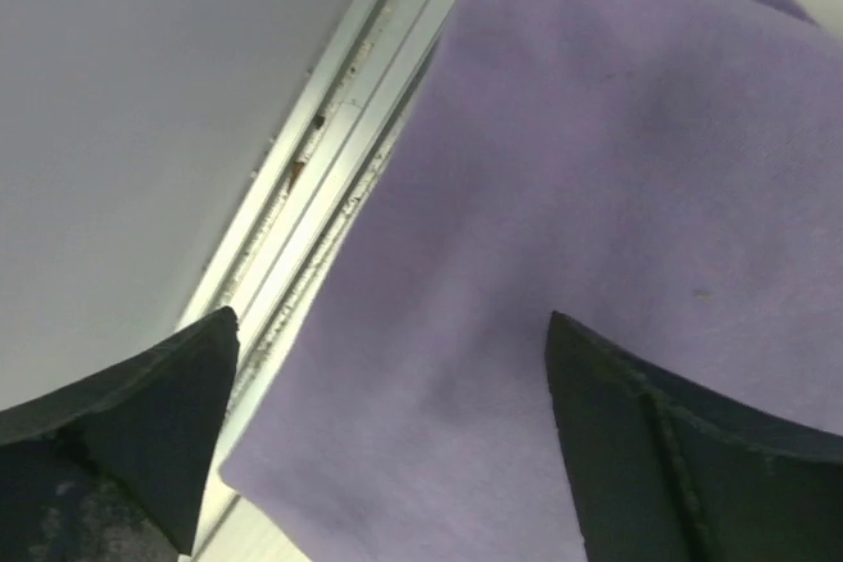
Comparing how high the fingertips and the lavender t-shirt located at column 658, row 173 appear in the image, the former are lower.
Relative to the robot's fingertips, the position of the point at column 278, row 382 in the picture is lower.
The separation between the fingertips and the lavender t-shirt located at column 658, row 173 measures 9 centimetres.
